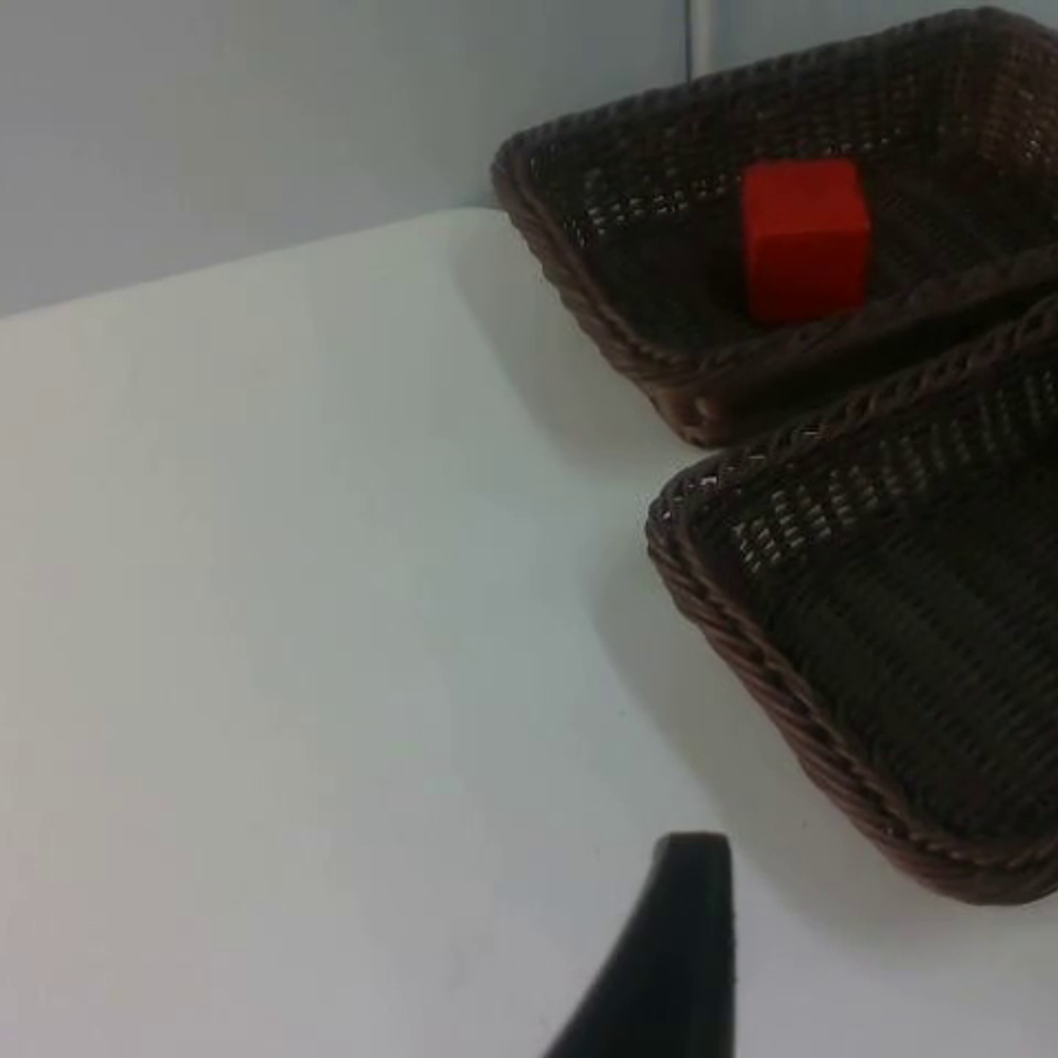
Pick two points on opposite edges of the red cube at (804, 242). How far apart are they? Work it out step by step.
Actual size ~ 5.1 cm
Edge pixels: (746, 242), (867, 242)
Size in pixels = 867 - 746 = 121 px
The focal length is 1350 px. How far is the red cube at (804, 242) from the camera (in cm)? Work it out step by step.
Depth = focal length * actual size / size in pixels = 1350 * 5.1 / 121 = 56.9 cm
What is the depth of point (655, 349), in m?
0.52
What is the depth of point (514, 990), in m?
0.43
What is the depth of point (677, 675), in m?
0.50
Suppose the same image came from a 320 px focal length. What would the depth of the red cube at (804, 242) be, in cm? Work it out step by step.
Depth = focal length * actual size / size in pixels = 320 * 5.1 / 121 = 13.5 cm
